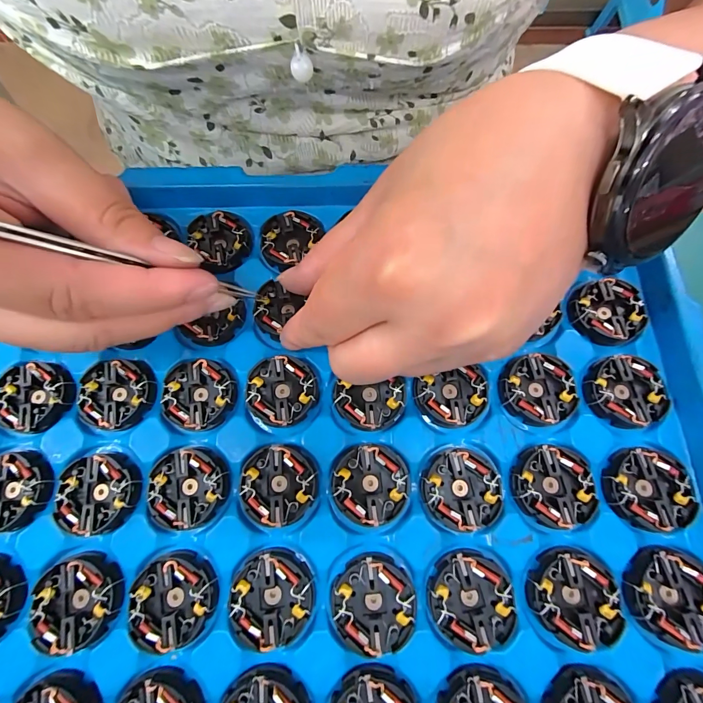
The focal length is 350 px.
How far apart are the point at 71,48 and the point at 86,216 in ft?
0.253

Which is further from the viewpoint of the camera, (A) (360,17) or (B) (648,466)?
(B) (648,466)

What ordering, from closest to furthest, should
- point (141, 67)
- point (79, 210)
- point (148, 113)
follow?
point (79, 210) < point (141, 67) < point (148, 113)

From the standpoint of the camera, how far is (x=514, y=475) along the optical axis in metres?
0.146

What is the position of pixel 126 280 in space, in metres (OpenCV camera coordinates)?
(-0.073, -0.023, 0.112)

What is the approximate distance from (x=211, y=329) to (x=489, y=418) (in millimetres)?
133

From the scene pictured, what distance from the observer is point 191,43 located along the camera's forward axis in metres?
0.128

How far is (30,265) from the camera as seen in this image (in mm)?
97

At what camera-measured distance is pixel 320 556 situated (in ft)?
0.458

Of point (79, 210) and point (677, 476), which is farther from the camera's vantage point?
point (677, 476)

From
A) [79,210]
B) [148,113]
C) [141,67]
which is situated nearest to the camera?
[79,210]

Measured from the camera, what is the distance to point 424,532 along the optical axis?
0.140 metres

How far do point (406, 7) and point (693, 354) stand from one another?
0.577ft

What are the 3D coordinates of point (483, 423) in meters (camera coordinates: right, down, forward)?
(0.058, 0.032, 0.153)

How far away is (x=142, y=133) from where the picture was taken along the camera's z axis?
208mm

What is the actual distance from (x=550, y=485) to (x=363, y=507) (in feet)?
0.264

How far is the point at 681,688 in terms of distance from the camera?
0.401ft

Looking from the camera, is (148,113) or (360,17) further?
(148,113)

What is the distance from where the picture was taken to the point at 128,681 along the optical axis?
0.128 metres

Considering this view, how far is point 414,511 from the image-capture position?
5.61 inches

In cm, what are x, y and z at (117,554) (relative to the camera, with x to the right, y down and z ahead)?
(-9.4, 8.2, 13.9)

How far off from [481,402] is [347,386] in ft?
0.195

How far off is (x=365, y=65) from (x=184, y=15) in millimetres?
65
